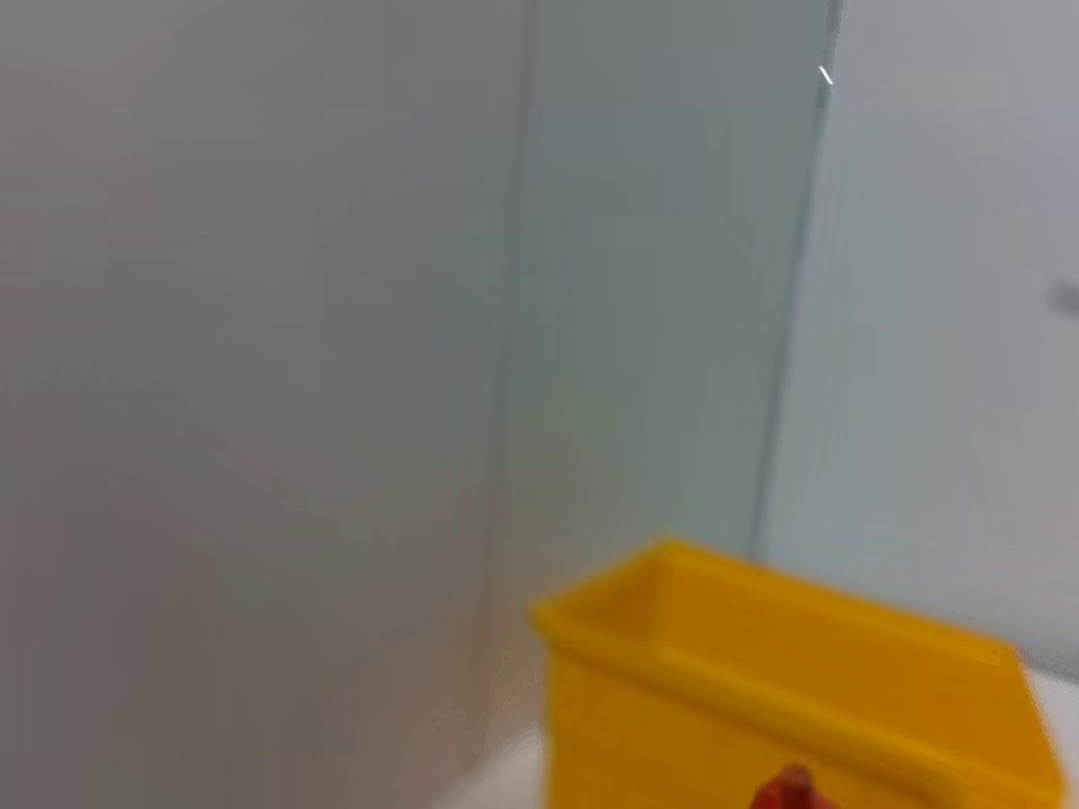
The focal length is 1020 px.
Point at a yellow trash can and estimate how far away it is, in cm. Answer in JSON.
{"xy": [793, 673], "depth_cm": 53.7}
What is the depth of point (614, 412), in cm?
59.5
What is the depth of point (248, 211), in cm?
35.0
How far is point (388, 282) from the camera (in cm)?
41.4
